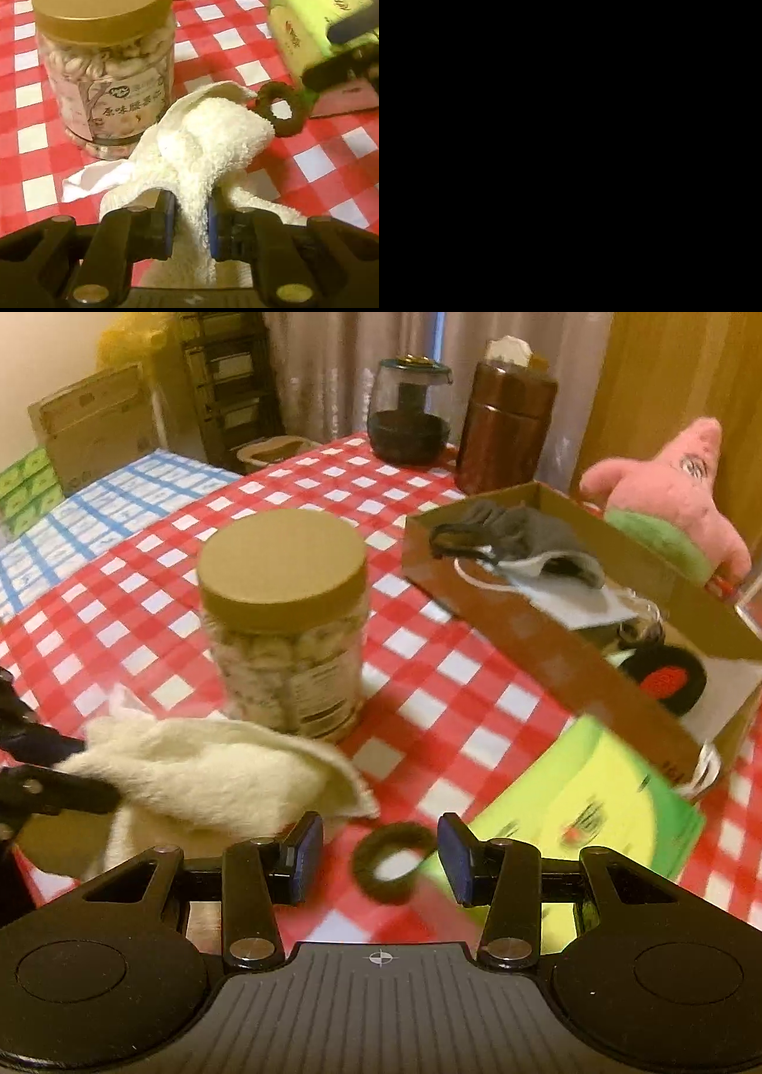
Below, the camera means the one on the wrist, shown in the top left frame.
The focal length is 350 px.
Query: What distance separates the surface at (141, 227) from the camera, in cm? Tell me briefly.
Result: Along the camera's viewing axis, the surface at (141, 227) is 9.9 cm out.
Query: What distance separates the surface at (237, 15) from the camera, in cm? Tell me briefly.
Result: Along the camera's viewing axis, the surface at (237, 15) is 38.0 cm out.
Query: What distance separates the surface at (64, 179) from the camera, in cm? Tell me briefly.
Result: Along the camera's viewing axis, the surface at (64, 179) is 26.8 cm out.
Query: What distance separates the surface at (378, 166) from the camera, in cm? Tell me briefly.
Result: Along the camera's viewing axis, the surface at (378, 166) is 27.5 cm out.
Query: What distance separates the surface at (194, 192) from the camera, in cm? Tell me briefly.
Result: Along the camera's viewing axis, the surface at (194, 192) is 12.5 cm out.
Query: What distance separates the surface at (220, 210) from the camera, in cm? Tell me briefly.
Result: Along the camera's viewing axis, the surface at (220, 210) is 11.0 cm out.
